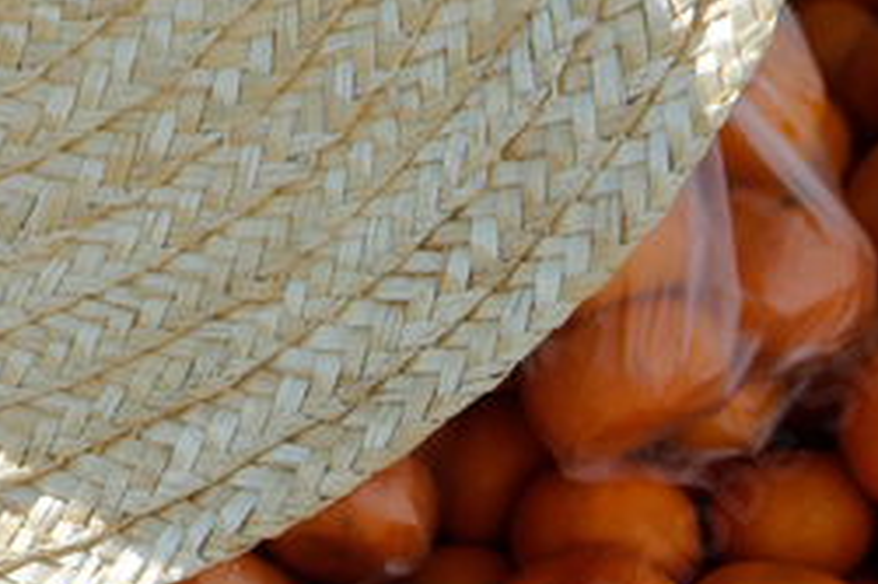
> The clear plastic bag at pixel column 715, row 298 — depth?
Looks like 106.0 cm.
